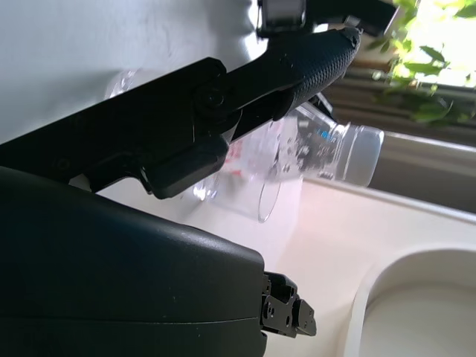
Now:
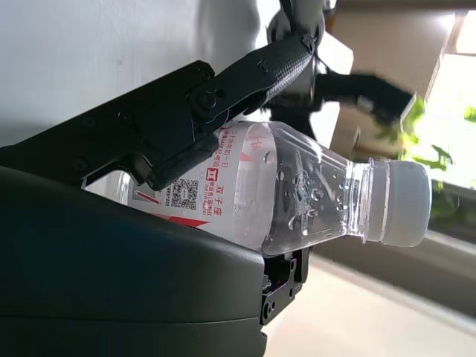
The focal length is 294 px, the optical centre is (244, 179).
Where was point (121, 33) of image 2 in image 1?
out of view
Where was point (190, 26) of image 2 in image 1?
out of view
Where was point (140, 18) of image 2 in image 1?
out of view
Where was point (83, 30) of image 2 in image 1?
out of view
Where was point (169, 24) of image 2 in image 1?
out of view
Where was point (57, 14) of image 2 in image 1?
out of view
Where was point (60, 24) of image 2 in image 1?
out of view
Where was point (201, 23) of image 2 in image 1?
out of view
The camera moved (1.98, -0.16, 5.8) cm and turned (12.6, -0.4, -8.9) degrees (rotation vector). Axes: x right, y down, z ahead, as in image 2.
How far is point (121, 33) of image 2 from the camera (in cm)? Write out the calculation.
Same point in image 1: out of view, so can't triangulate
Depth ≈ 16.9 cm
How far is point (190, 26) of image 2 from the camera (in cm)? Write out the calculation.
Same point in image 1: out of view, so can't triangulate
Depth ≈ 21.1 cm
